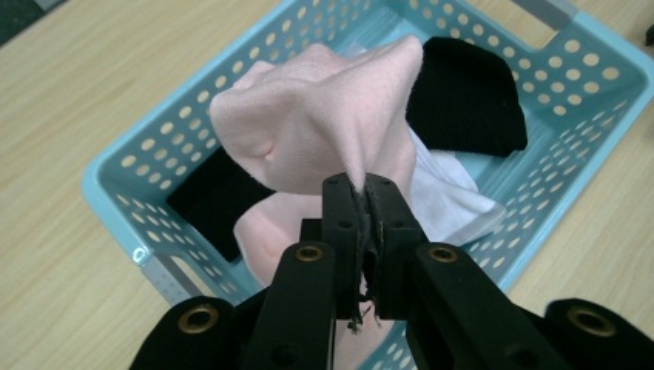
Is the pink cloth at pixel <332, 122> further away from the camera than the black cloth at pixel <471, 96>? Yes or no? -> no
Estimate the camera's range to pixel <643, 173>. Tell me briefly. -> The depth at pixel <643, 173> is 27.9 cm.
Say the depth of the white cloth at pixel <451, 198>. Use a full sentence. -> In this image, the depth of the white cloth at pixel <451, 198> is roughly 23.2 cm.
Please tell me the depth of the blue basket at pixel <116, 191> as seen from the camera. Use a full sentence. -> Along the camera's viewing axis, the blue basket at pixel <116, 191> is 19.8 cm out.
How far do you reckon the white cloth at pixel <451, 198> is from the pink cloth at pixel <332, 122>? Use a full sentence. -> Measured in 3D, the distance from the white cloth at pixel <451, 198> to the pink cloth at pixel <332, 122> is 15.5 cm.
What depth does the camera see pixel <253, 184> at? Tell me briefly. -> The distance between the lens and pixel <253, 184> is 26.1 cm.
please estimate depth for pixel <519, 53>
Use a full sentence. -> Judging by eye, pixel <519, 53> is 25.6 cm from the camera.
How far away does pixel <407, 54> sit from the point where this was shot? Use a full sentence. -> In this image, the depth of pixel <407, 54> is roughly 11.4 cm.
